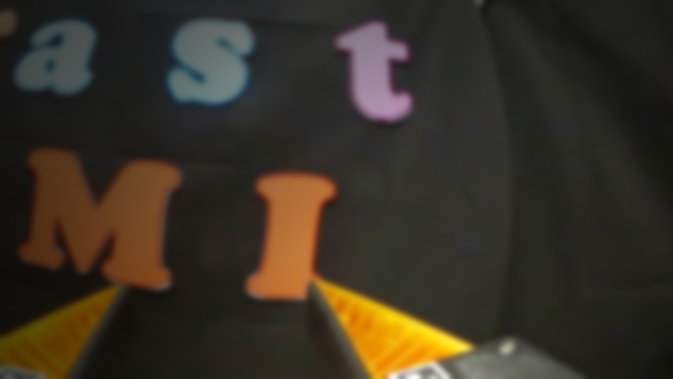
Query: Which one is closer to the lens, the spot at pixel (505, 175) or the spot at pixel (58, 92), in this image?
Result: spot at pixel (58, 92)
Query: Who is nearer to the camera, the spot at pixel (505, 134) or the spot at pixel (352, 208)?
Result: spot at pixel (352, 208)
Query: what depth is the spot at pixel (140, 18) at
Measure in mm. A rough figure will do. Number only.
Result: 759
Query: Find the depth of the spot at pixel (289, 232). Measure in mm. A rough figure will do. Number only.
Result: 783
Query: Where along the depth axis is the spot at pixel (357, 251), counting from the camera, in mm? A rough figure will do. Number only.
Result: 817
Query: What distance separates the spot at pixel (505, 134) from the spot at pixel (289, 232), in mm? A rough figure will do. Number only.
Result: 671
